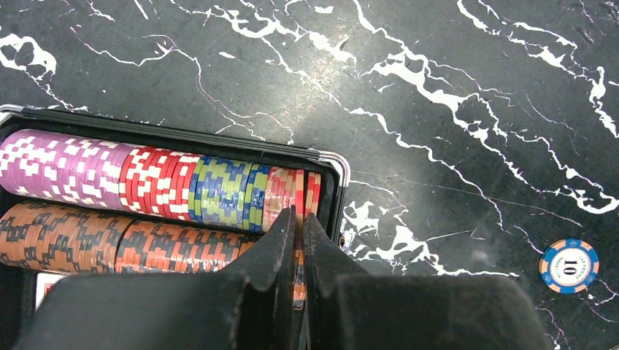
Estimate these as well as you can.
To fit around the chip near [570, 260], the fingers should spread 4.0 cm.
